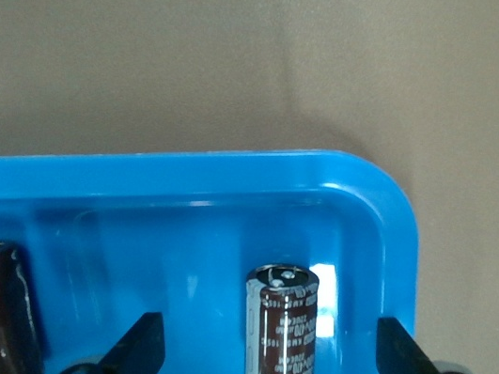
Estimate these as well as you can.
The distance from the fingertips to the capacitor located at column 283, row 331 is 31 mm.
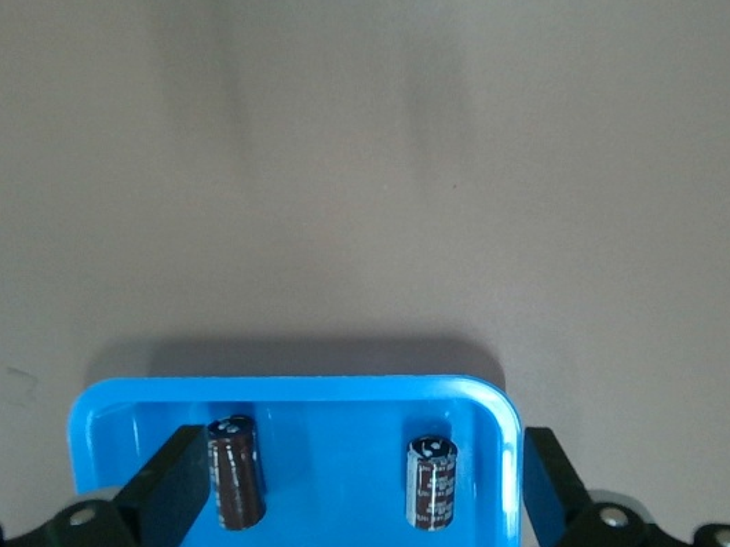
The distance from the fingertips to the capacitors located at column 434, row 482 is 157 mm.
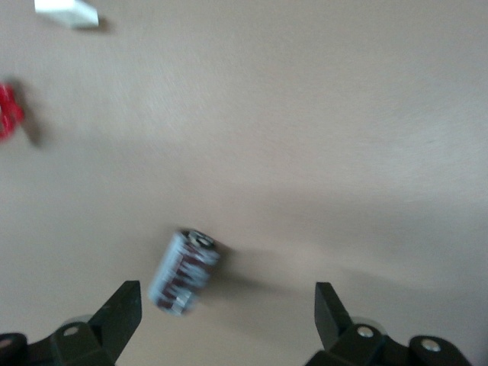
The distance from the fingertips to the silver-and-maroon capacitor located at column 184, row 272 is 32 mm.
